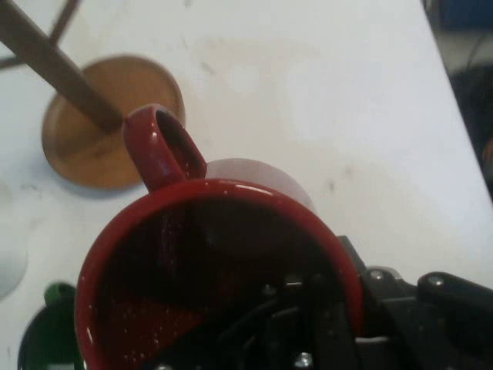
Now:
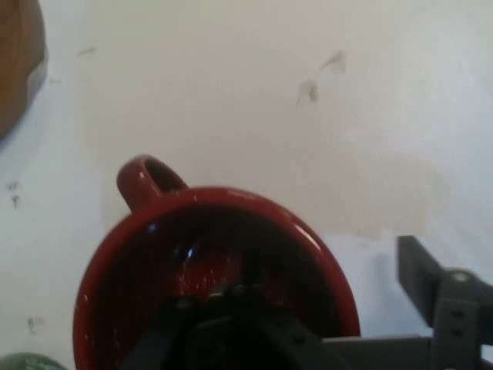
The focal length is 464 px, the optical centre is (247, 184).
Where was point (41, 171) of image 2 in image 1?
hidden
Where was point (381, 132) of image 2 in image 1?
[370, 212]
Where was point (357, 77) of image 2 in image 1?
[361, 178]
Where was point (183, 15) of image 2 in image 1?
[266, 126]
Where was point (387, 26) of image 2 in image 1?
[382, 154]
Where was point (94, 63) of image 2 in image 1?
[209, 143]
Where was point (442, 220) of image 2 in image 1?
[398, 268]
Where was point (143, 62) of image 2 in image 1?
[238, 147]
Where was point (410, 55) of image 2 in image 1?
[393, 172]
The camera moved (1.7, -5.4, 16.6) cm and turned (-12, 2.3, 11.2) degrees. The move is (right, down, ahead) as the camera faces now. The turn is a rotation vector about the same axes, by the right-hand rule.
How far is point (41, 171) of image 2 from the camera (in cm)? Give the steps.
In image 1: hidden, so can't triangulate
Depth by eye ≈ 27.2 cm
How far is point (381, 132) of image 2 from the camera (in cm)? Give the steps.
In image 1: (370, 212)
Lens distortion: small
Corrected for the turn = (370, 212) rotated by (12, -2.3, -11.2) degrees = (346, 92)
Disparity in y = 92 - 132 = -40 px
Pixels from centre = 92 - 184 = -92 px
Depth = (focal length * move down - pixels from centre * move ahead) / disparity = (464 * (-5.4) - (-92) * 16.6) / (-40) = (-2505.6 - (-1527.2)) / (-40) = -978.4 / (-40) = 24.5 cm
